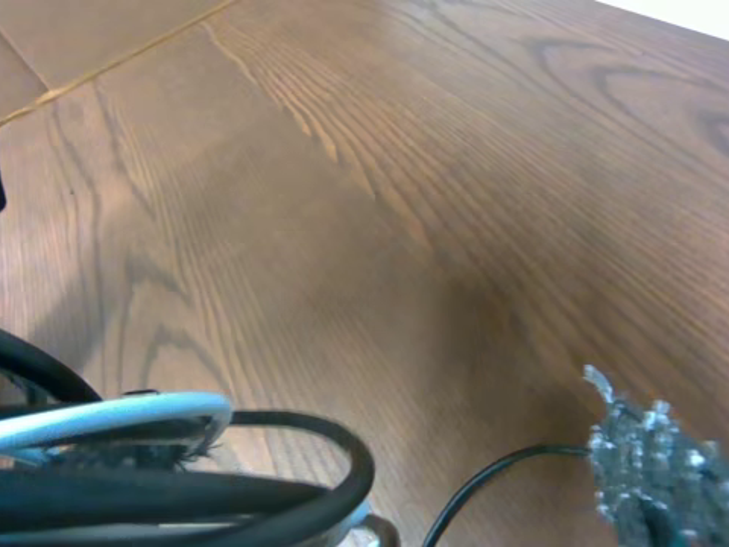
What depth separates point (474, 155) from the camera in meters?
0.44

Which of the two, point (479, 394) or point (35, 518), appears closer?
point (35, 518)

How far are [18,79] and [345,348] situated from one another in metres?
0.75

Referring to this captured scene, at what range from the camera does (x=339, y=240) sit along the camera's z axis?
1.381 feet

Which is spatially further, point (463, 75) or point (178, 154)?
point (178, 154)

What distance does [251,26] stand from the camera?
2.448 feet

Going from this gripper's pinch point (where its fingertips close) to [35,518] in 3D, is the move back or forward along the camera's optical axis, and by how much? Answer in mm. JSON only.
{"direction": "back", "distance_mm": 31}

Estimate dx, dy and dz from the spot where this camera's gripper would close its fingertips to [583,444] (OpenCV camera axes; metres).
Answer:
(0.122, 0.061, 0.179)

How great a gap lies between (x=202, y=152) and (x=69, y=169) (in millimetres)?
201

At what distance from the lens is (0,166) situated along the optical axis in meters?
0.69

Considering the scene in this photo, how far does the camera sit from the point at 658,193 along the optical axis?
0.36 meters

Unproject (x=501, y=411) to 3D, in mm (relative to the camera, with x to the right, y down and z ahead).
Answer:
(83, 83, 298)

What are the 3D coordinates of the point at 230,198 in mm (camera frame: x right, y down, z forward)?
(-136, -76, 500)

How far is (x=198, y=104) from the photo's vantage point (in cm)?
63.9

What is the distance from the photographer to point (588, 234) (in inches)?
14.04

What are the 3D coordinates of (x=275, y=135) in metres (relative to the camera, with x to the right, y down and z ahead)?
(-0.098, -0.152, 0.546)

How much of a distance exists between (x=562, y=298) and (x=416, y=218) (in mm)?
137

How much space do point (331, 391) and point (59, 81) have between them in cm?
75.5

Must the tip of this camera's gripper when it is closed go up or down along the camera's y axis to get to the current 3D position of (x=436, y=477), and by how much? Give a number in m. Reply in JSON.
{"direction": "down", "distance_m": 0.084}

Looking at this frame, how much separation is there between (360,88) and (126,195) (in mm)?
290

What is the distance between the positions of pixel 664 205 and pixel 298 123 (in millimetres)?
370

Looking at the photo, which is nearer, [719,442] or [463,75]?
[719,442]

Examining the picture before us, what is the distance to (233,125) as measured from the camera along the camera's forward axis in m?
0.58

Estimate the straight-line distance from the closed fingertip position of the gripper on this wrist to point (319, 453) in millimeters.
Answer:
234

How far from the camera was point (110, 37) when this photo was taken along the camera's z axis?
78.0 cm

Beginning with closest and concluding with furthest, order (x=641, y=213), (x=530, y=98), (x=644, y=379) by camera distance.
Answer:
1. (x=644, y=379)
2. (x=641, y=213)
3. (x=530, y=98)

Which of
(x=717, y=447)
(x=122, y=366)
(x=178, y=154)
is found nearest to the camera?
(x=717, y=447)
